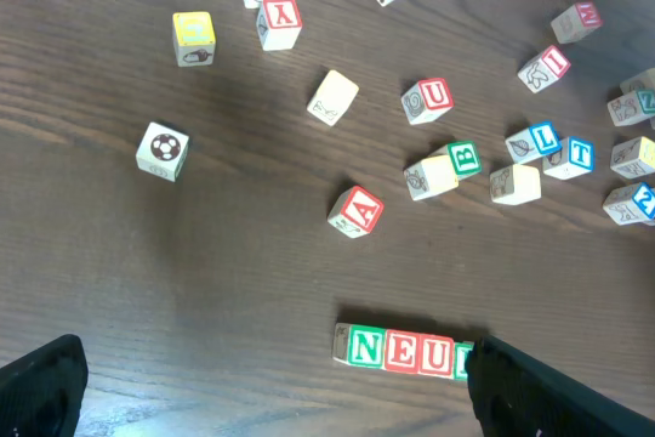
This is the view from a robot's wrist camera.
Were this image turned on its side counterclockwise, would the J-marked block at pixel (x=328, y=105) be shown above or below the wooden cube at pixel (x=544, y=71)? Answer: Below.
Nudge the wooden cube at pixel (x=544, y=71) a little leftward in the picture: are the J-marked block at pixel (x=328, y=105) and the wooden cube at pixel (x=544, y=71) then closer together or further apart? Answer: Closer together.
